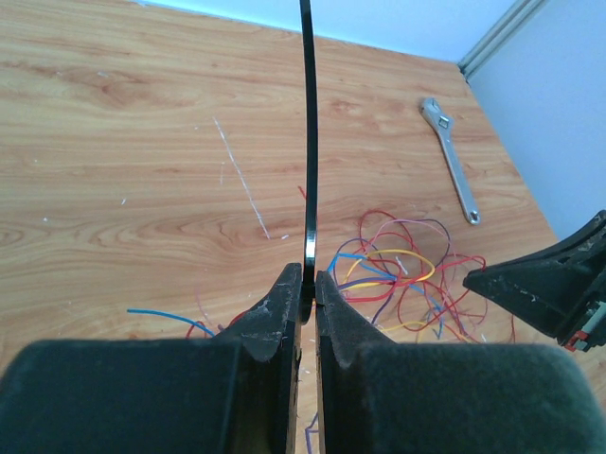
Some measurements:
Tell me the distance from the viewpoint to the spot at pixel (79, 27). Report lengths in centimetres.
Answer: 41.8 centimetres
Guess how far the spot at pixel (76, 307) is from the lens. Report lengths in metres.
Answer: 0.295 metres
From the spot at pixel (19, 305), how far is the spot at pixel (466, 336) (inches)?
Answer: 18.1 inches
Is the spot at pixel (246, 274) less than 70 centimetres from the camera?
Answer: Yes
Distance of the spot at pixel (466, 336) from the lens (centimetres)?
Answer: 45.8 centimetres
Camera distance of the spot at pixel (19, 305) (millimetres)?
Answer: 280 millimetres
